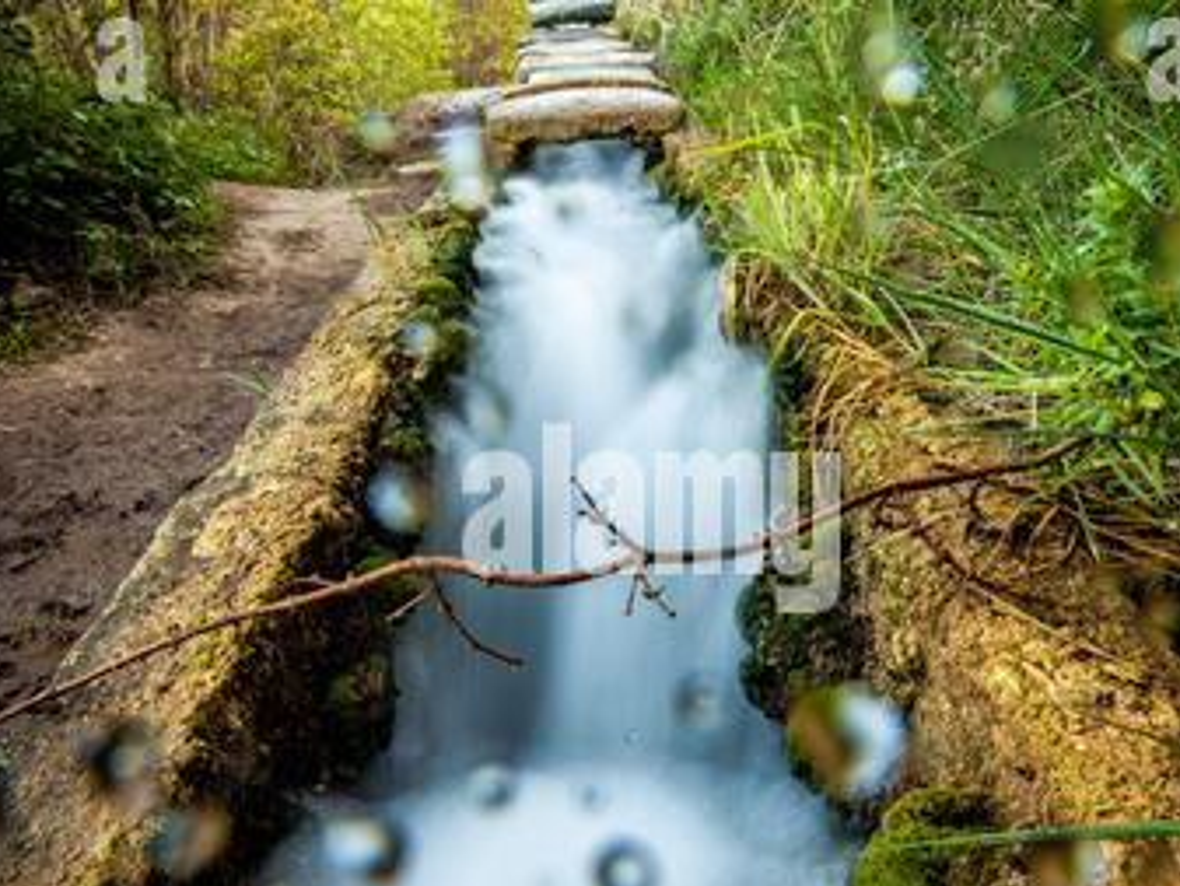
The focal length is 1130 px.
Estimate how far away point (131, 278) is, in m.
2.887
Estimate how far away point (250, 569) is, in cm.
159.7
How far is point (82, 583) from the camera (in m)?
1.808
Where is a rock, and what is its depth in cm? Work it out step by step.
Position in the image: (579, 117)
Opposite edges: (488, 127), (681, 106)
Size in pixels = sqrt((681 - 488)**2 + (127 - 106)**2) = 194 px
Real size ~ 60.0 cm
Depth = focal length * real size / size in pixels = 1130 * 60.0 / 194 = 349.5 cm
